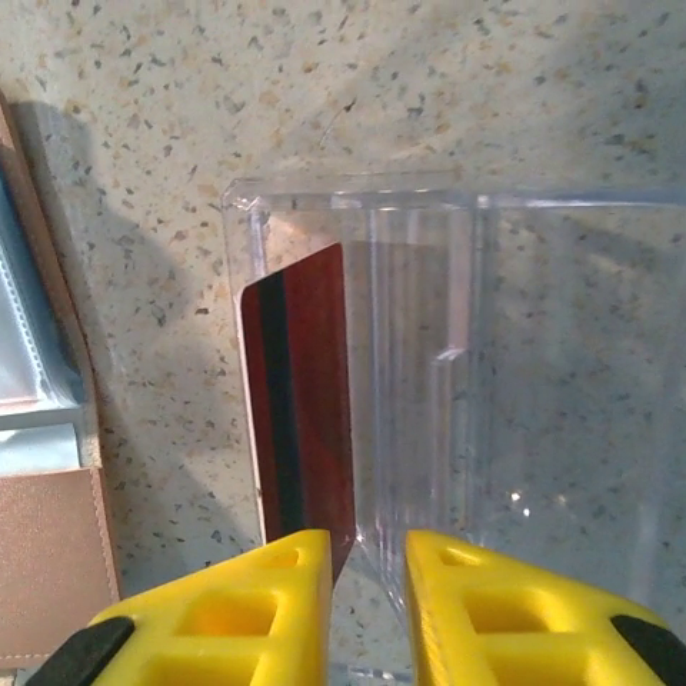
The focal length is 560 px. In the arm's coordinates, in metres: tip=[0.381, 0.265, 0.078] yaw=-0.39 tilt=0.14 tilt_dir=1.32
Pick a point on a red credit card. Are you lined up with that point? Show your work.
Red credit card: at (303, 400)
Going straight down, the gripper lands at: (370, 401)
Gap right in the picture ≈ -0.014 m
Gap up in the picture ≈ 0.015 m
Picture right, in the arm's axes = (cos(yaw), sin(yaw)) = (cos(-0.39), sin(-0.39)) = (0.925, -0.380)
Picture up, in the arm's axes = (-sin(yaw), cos(yaw)) = (0.380, 0.925)
Move = gap right · picture right + gap up · picture up = -0.014 · (0.925, -0.380) + 0.015 · (0.380, 0.925) = (-0.007, 0.019) m
Target = tip + move = (0.381, 0.265) + (-0.007, 0.019) = (0.374, 0.284) m
Length of the move = √((-0.007)² + 0.019²) = 0.02025 m
Lined up (within 0.02 m)? 0.02025 ≥ 0.02, so no
